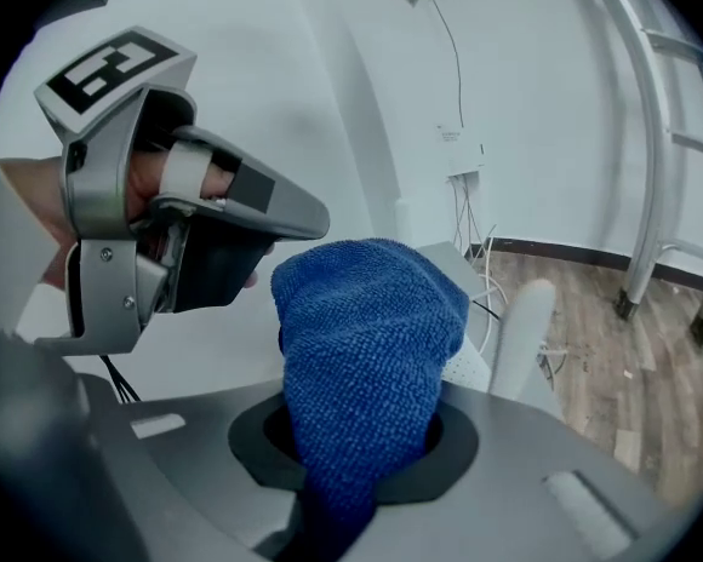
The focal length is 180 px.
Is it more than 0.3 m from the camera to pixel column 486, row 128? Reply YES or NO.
YES
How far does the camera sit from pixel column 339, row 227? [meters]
The distance between the lens and pixel column 339, row 227 is 0.443 m.
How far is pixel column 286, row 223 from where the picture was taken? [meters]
From the lens, pixel column 286, row 223 is about 0.095 m away.
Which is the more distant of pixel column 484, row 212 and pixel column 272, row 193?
Between pixel column 484, row 212 and pixel column 272, row 193, the more distant from the lens is pixel column 484, row 212.
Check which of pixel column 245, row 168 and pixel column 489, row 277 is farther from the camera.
When pixel column 245, row 168 and pixel column 489, row 277 are compared by camera distance, the farther is pixel column 489, row 277.
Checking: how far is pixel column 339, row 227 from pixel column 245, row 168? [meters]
Pixel column 245, row 168 lies at a distance from pixel column 339, row 227 of about 0.384 m.
